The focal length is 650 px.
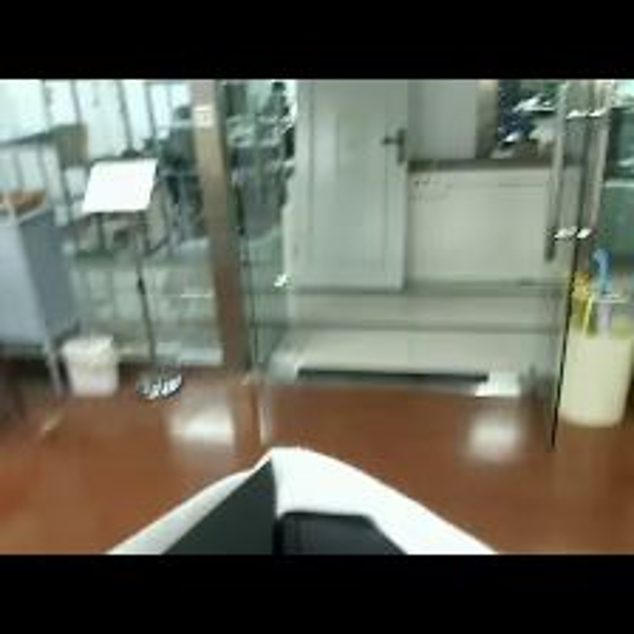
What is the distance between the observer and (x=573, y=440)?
140.1cm

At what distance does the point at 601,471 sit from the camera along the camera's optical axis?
1.297 m

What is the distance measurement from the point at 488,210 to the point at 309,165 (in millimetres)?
453

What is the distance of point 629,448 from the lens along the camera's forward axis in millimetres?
1358

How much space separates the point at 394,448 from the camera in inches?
55.92

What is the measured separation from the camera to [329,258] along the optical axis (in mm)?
1728

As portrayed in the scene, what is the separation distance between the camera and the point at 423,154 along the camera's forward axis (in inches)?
61.62

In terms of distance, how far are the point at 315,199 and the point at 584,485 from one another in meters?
0.910

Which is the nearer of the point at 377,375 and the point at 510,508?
the point at 510,508

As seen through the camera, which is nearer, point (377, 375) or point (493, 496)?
point (493, 496)

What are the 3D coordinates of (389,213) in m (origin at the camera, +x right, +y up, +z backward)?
(0.291, 0.356, -1.655)

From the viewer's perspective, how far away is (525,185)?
154.6 centimetres

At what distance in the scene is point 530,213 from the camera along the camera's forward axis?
156.0cm

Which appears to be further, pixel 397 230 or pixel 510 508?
pixel 397 230

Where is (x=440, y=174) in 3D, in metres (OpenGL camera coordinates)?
(0.405, 0.440, -1.595)

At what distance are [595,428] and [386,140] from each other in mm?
823

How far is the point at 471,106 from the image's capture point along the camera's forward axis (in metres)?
1.496

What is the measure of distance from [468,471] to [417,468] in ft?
0.334

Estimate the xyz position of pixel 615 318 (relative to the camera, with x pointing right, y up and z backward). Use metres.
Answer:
(0.684, 0.070, -1.310)

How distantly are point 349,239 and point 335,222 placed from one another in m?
0.059

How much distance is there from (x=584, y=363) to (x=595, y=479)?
9.61 inches
